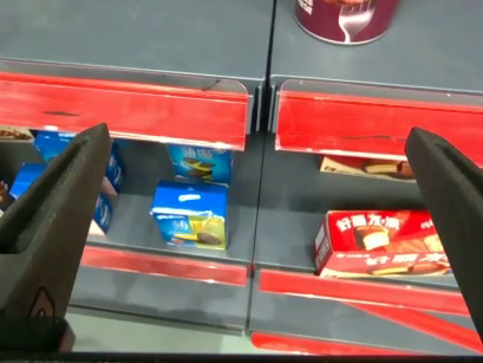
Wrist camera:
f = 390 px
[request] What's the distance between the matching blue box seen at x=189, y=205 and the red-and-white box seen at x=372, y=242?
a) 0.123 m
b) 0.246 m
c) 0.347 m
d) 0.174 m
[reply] b
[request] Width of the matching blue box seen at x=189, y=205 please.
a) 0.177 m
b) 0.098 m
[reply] b
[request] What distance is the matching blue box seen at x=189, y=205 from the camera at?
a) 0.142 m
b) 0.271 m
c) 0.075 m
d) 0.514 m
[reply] d
